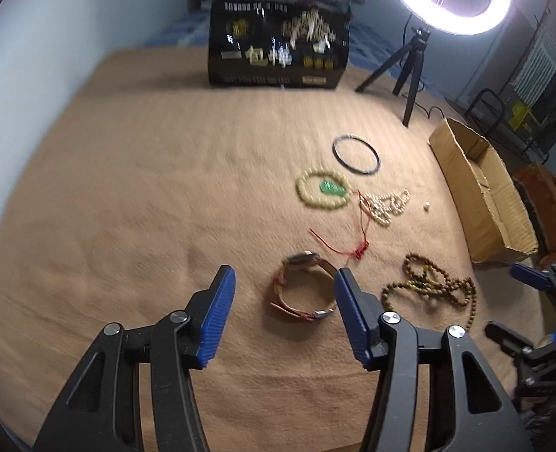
> please estimate depth for the spot at <259, 213>
About 22.8 centimetres.
> Looking at this photo, what's the depth of the spot at <422, 378>?
About 16.6 centimetres.
> Let me know the depth of the spot at <221, 374>.
About 15.5 centimetres.
> Which one is farther, camera-wise: the spot at <475, 150> or the spot at <361, 349>?
The spot at <475, 150>.
> How far apart, point to point, are the spot at <221, 374> and the spot at <259, 213>?
About 15.1 centimetres.
